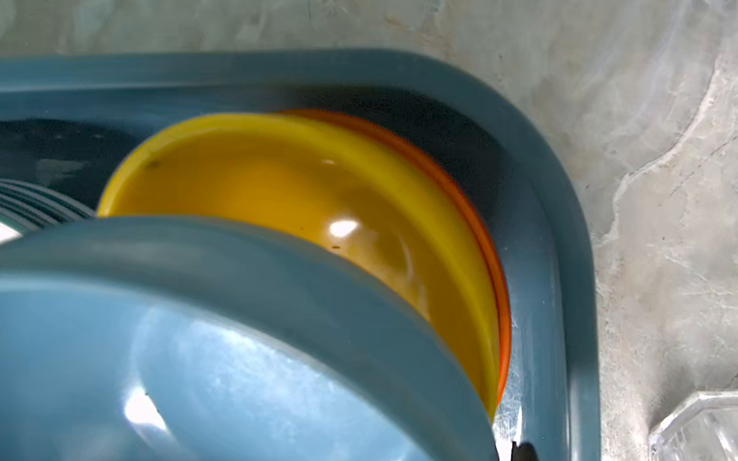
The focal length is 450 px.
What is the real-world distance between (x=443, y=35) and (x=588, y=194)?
0.078 metres

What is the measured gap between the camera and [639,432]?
164 millimetres

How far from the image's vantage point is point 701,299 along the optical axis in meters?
0.143

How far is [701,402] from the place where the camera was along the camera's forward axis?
147 millimetres

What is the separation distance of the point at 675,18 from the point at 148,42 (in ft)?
0.680

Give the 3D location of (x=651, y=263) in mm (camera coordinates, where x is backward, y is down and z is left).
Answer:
(-148, 12, -105)

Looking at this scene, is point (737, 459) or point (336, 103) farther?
point (737, 459)

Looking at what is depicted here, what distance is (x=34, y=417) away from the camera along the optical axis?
4.74 inches

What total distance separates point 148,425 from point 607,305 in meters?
0.146

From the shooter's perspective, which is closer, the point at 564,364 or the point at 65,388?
the point at 564,364

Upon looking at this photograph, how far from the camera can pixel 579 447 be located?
10.1 centimetres

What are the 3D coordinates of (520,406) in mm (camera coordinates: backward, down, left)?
(-174, 67, -62)

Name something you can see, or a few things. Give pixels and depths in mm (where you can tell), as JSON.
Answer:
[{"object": "yellow bowl", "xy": [322, 190]}, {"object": "blue bowl", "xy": [114, 404], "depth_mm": 126}]

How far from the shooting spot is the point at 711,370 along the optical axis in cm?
14.6

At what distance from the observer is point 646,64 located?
135 mm

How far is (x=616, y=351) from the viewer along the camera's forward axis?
0.526ft

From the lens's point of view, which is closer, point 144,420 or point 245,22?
point 144,420

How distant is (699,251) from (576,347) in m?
0.087
